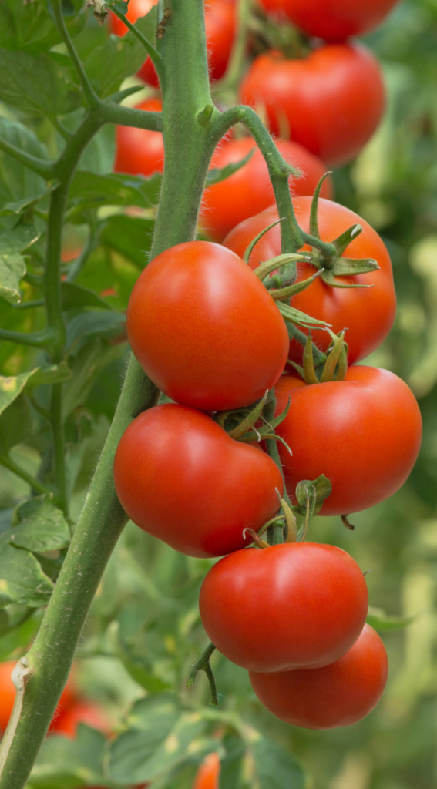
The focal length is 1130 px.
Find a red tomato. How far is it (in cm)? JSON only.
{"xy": [323, 297], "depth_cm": 46.1}
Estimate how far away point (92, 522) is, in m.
0.46
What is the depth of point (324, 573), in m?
0.42
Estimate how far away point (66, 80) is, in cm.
56.8
